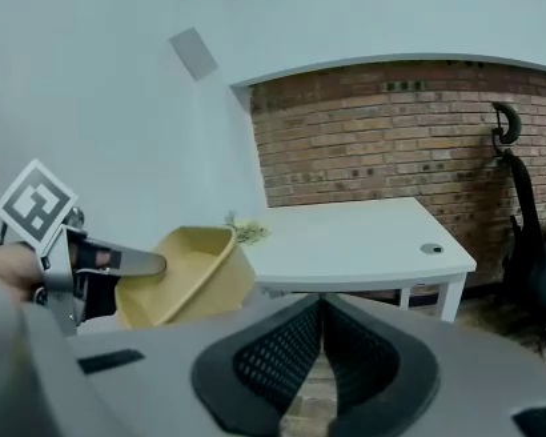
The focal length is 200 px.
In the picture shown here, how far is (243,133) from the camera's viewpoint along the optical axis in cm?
99.3

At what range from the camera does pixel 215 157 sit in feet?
3.156

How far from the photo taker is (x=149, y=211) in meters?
0.725

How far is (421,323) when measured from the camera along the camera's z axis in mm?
64

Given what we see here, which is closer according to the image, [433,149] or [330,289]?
[330,289]

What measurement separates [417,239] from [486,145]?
0.759 meters

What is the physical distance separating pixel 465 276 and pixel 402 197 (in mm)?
596

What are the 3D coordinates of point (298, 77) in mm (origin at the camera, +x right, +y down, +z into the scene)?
(99, -703, 872)

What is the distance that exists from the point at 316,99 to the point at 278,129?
25.0 cm

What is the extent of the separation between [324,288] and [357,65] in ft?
3.225

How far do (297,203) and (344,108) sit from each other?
558 millimetres

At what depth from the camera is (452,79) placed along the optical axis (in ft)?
1.897

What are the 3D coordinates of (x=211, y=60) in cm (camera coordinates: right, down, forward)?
(-31.7, -69.0, 76.9)

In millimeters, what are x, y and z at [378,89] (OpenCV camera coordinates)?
(476, -617, 750)

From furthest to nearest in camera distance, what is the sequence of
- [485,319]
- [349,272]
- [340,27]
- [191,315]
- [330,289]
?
[485,319] > [340,27] > [330,289] > [349,272] > [191,315]

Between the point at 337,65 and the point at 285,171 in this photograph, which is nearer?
the point at 337,65

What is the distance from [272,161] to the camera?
3.551 ft

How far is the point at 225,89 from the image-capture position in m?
0.859

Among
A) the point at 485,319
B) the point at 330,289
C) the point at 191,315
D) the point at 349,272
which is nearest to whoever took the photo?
the point at 191,315

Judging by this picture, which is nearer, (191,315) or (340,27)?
(191,315)

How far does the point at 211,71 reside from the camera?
81.9 centimetres

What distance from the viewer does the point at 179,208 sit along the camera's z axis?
853 millimetres

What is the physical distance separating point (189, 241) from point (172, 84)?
84.5 centimetres
